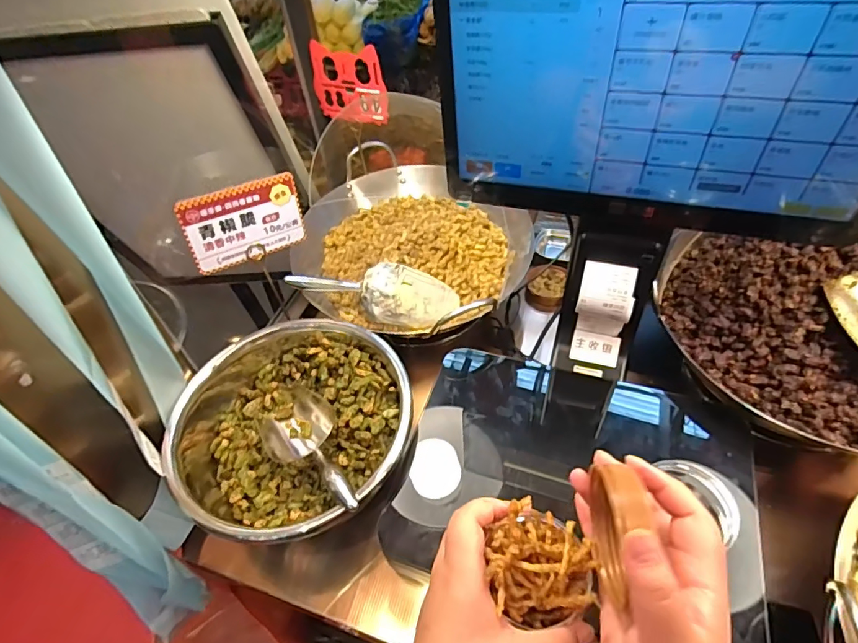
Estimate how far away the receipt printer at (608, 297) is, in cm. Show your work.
Endpoints: (622, 234), (589, 376)
Actual span ≈ 17.4 cm
Span in the image = √((622 − 589)² + (376 − 234)²) = 146 px
Focal length ≈ 470 px
Distance from the camera = focal length × actual span ÷ span in the image = 470 × 17.4 ÷ 146 = 56.0 cm
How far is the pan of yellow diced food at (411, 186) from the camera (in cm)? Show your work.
Endpoints: (289, 251), (532, 251)
Actual span ≈ 40.2 cm
Span in the image = 532 − 289 = 243 px
Distance from the camera = focal length × actual span ÷ span in the image = 470 × 40.2 ÷ 243 = 77.8 cm
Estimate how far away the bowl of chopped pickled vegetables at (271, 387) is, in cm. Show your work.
Endpoints: (164, 435), (409, 433)
Actual span ≈ 31.5 cm
Span in the image = √((409 − 164)² + (435 − 433)²) = 245 px
Distance from the camera = focal length × actual span ÷ span in the image = 470 × 31.5 ÷ 245 = 60.4 cm
